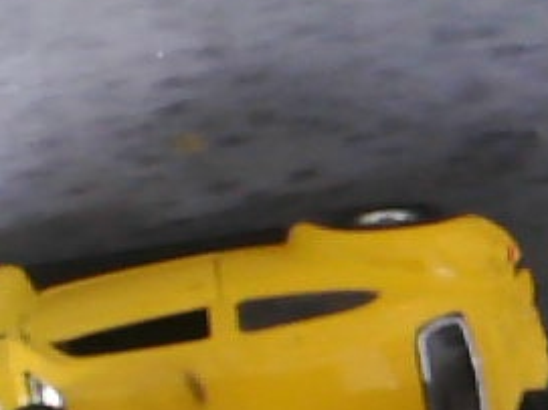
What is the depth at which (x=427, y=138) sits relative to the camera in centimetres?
15.0

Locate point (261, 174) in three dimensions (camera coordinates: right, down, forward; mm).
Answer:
(-2, -5, 148)

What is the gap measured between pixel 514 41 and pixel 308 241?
0.052 m

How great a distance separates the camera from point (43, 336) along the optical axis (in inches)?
4.49

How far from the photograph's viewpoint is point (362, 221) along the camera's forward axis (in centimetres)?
12.9

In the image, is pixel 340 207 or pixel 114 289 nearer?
pixel 114 289

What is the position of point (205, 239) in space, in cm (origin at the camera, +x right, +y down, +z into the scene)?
(-1.0, 0.5, 14.6)

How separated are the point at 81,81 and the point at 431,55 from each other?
0.051 meters

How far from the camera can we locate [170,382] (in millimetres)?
109

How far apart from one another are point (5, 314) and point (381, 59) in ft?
0.214

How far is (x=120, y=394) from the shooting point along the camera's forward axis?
0.357 ft

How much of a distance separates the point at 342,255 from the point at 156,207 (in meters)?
0.040

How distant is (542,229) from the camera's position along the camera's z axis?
0.154 meters

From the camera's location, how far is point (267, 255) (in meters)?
0.118

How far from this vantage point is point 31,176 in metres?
0.145

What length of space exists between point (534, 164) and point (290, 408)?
0.064 m

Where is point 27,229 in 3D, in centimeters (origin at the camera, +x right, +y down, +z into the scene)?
(-3.6, 0.4, 14.6)

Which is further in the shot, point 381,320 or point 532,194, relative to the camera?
point 532,194

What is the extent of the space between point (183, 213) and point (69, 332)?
38 mm

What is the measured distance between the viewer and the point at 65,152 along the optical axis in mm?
145

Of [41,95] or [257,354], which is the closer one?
[257,354]
